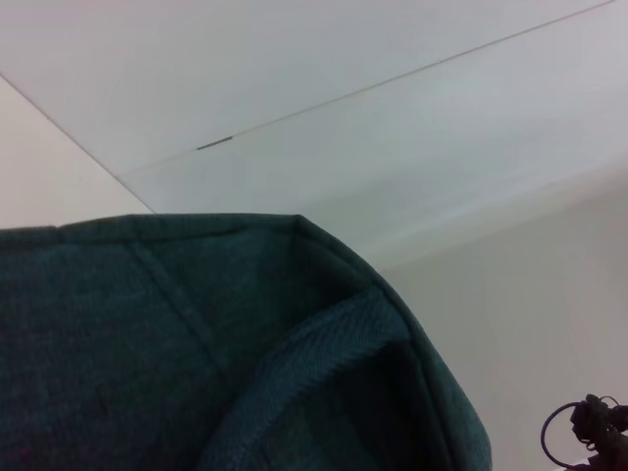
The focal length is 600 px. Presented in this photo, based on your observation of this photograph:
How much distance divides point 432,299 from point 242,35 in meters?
1.153

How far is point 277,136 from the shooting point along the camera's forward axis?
2.373 ft

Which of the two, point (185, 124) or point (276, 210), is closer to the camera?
point (185, 124)

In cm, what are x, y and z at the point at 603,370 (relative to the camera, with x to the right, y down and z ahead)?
(72.2, 32.3, 147.4)

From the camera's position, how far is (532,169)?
1.097m

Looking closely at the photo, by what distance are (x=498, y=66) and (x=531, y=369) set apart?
1024 millimetres

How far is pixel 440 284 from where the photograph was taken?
61.62 inches

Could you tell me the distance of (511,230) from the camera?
155.7cm

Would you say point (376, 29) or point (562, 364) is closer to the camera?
point (376, 29)

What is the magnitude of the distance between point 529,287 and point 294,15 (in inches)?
47.55

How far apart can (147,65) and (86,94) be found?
67 mm

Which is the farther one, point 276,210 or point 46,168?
point 276,210

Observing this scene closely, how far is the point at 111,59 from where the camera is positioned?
0.514 metres

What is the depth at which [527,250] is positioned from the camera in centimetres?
154.6

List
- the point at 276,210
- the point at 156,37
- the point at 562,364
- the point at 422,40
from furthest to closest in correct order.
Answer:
1. the point at 562,364
2. the point at 276,210
3. the point at 422,40
4. the point at 156,37

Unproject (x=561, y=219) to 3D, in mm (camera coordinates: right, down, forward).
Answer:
(647, -48, 1537)

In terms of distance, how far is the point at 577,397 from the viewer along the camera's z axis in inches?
58.19

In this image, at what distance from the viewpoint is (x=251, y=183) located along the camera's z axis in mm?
836

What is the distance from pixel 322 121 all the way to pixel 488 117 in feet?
0.840

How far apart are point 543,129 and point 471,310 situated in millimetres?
722

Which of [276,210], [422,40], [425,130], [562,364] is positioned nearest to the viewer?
[422,40]

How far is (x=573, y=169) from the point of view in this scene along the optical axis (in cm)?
117.3

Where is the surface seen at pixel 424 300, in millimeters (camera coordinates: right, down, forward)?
(304, 164, 1565)
